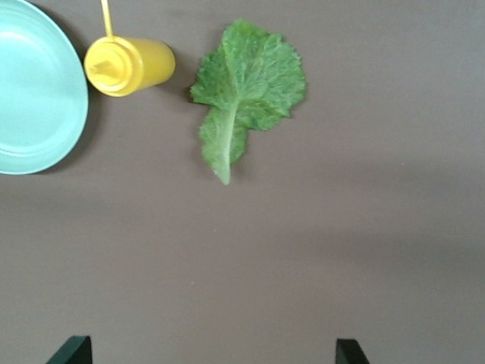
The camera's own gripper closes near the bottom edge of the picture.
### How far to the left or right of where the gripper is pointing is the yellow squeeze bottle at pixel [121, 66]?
0.084 meters left

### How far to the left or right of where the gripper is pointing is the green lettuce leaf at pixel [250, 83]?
0.019 meters right

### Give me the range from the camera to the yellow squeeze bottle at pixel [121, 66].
~0.325 meters

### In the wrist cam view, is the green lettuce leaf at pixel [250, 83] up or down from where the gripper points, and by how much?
0.149 meters up

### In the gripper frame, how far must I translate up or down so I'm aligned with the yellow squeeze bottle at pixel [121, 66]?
0.143 meters up

